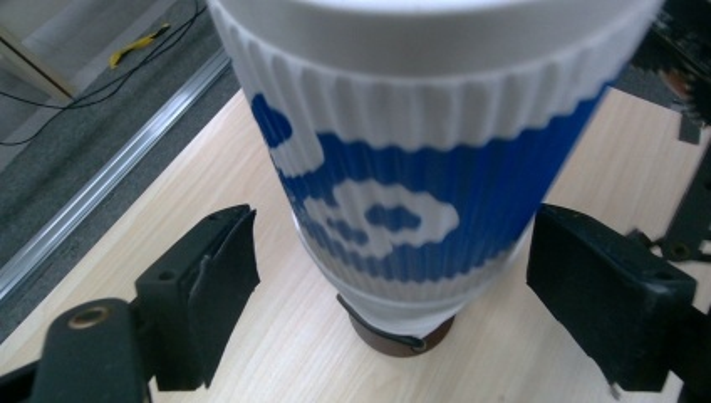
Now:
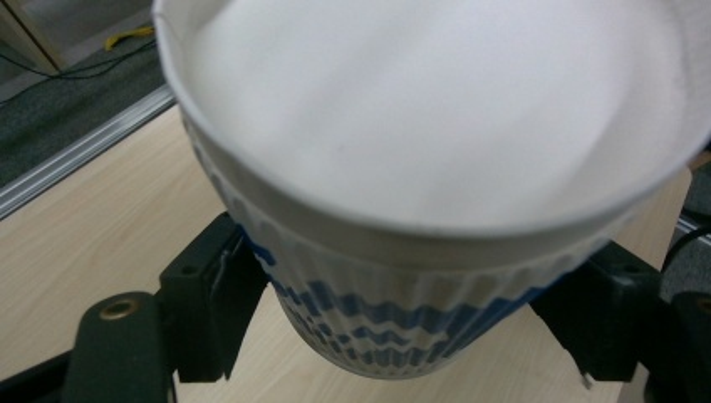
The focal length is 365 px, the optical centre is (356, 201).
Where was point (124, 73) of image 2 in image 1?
[133, 89]
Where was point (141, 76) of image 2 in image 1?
[149, 90]
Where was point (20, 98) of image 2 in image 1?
[44, 132]
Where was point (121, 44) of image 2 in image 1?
[124, 59]
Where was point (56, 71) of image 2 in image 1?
[69, 99]
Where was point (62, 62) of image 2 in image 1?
[74, 89]
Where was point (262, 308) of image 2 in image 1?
[290, 386]
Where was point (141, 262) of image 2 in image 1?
hidden
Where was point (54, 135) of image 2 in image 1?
[80, 165]
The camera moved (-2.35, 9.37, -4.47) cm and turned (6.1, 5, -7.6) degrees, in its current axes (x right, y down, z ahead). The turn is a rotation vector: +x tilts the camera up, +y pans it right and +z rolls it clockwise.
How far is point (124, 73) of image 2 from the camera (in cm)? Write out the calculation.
Match in image 1: (133, 89)
Lens distortion: small
With the camera's turn undone = (133, 89) rotated by (-6.1, -5, 7.6) degrees = (110, 94)
Parallax in y = 94 − 73 = 21 px
Pixels from centre = 94 − 201 = -107 px
Depth = (focal length × move down − pixels from centre × move ahead) / parallax = (365 × 9.37 − (-107) × (-4.47)) / 21 = (3420.05 − 478.29) / 21 = 2941.76 / 21 = 140.1 cm
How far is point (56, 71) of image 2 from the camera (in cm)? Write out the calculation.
Match in image 1: (69, 99)
Lens distortion: small
With the camera's turn undone = (69, 99) rotated by (-6.1, -5, 7.6) degrees = (38, 93)
Parallax in y = 93 − 71 = 22 px
Pixels from centre = 93 − 201 = -108 px
Depth = (focal length × move down − pixels from centre × move ahead) / parallax = (365 × 9.37 − (-108) × (-4.47)) / 22 = (3420.05 − 482.76) / 22 = 2937.29 / 22 = 133.5 cm
